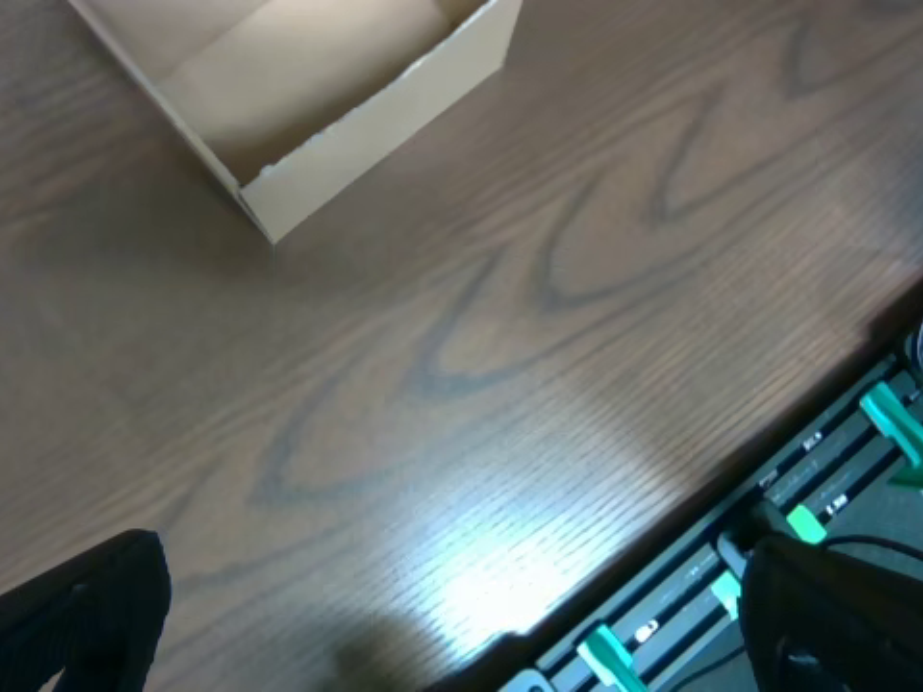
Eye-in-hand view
The lateral and vertical move bringing the gripper in line with the box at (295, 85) is 10.0 centimetres to the left and 4.8 centimetres up.
Looking down the gripper's axis, the fingertips are behind the box by 36.2 centimetres.
